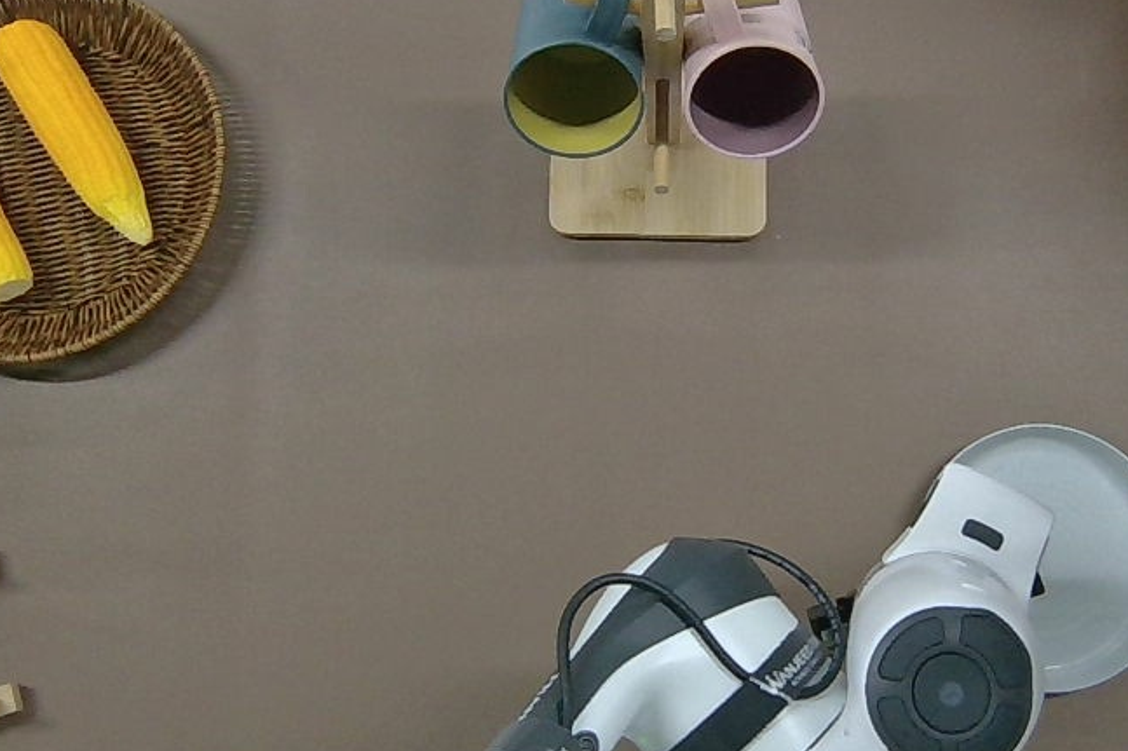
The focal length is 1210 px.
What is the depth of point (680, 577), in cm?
54.7
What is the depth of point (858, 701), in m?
0.495
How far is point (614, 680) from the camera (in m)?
0.517
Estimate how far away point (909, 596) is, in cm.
51.1
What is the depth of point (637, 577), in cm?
55.6
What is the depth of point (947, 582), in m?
0.517
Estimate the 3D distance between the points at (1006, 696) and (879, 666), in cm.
5.2
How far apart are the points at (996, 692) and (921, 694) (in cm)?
3.0
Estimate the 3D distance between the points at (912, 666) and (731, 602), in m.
0.095
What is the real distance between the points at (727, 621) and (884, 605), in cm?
7.3
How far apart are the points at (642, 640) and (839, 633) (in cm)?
23.9
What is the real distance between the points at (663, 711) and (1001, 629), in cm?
15.3
